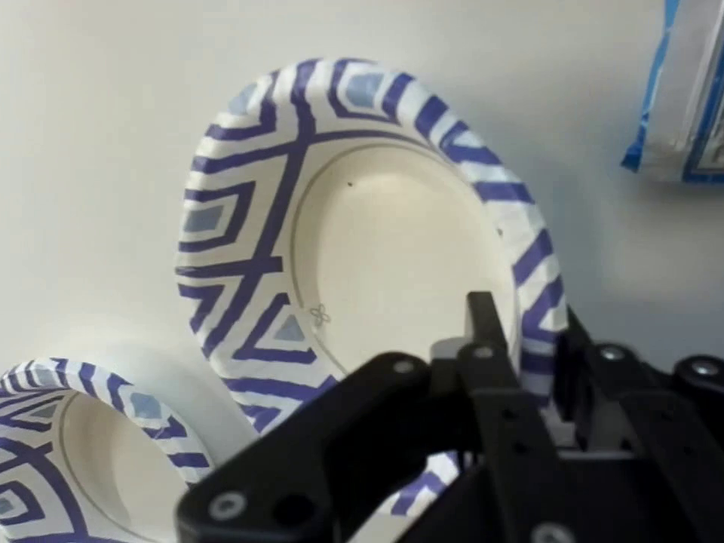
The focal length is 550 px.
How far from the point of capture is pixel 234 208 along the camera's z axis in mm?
202

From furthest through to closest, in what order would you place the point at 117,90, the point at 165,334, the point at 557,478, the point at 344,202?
the point at 165,334 → the point at 117,90 → the point at 344,202 → the point at 557,478

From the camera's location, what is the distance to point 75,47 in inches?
9.65

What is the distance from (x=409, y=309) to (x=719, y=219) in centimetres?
10.7

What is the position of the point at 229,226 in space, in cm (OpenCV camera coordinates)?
(-4.7, -1.6, 20.5)

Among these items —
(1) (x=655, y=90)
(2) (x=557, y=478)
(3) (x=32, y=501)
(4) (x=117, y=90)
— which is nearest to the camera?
(2) (x=557, y=478)

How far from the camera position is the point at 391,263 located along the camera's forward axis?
20.5 cm

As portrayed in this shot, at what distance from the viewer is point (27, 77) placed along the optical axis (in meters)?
0.26

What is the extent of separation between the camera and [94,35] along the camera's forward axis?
0.24 metres

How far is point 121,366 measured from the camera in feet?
0.95

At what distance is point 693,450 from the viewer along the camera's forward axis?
8.1 cm

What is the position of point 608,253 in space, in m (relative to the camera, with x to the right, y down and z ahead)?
(0.083, -0.006, 0.178)

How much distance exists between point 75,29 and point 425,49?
154 mm

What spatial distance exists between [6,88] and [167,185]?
9.4 cm

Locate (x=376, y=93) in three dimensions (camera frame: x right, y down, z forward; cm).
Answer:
(0.4, -4.8, 14.9)

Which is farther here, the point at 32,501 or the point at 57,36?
the point at 32,501

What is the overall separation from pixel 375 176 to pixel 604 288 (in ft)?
0.29

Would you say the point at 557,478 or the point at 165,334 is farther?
the point at 165,334

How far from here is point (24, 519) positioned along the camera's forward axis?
0.31m

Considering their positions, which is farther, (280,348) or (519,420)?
(280,348)

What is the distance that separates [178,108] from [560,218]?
157 millimetres

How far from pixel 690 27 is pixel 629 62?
0.078ft

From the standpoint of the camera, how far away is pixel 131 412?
0.24m
